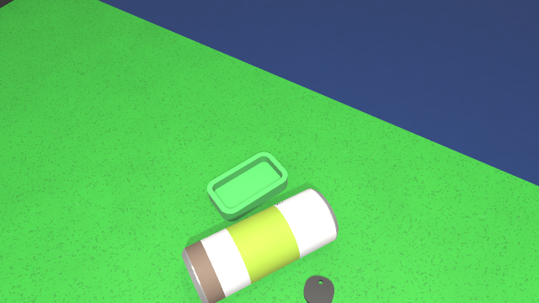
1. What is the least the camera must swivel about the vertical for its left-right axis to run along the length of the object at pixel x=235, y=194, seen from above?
Around 36 degrees.
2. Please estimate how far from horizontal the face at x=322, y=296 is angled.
Around 0 degrees.
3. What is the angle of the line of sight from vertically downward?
Around 37 degrees.
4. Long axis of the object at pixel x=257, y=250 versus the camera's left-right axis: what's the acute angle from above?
Around 28 degrees.
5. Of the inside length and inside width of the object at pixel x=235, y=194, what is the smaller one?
Around 3.6 centimetres.
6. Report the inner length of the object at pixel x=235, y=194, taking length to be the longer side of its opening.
Around 6.9 centimetres.
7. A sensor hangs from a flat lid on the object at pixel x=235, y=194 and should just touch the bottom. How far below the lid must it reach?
Around 1.1 centimetres.
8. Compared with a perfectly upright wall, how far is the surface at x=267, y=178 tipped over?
Around 90 degrees.
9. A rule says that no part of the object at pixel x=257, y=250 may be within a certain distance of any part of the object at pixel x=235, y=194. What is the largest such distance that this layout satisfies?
Around 2.1 centimetres.
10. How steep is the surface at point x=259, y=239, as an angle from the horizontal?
Around 14 degrees.
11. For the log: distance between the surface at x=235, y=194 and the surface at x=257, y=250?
Around 9.7 centimetres.
